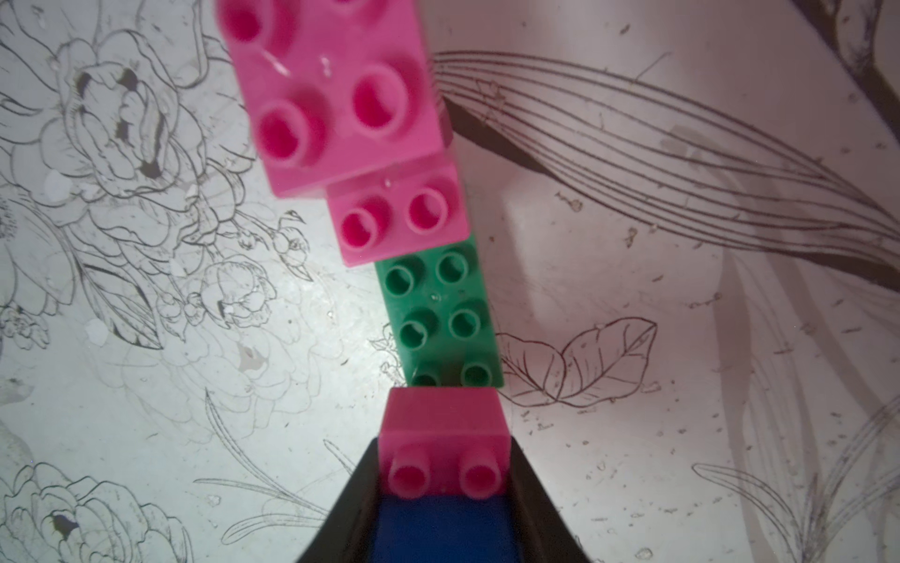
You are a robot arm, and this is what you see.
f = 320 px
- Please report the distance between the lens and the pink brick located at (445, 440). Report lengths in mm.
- The pink brick located at (445, 440) sits about 71 mm away.
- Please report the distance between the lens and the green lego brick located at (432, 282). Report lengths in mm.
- The green lego brick located at (432, 282) sits about 93 mm away.
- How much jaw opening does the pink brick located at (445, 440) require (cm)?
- 3.0 cm wide.
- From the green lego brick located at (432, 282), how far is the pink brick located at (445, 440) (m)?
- Somewhere around 0.040 m.
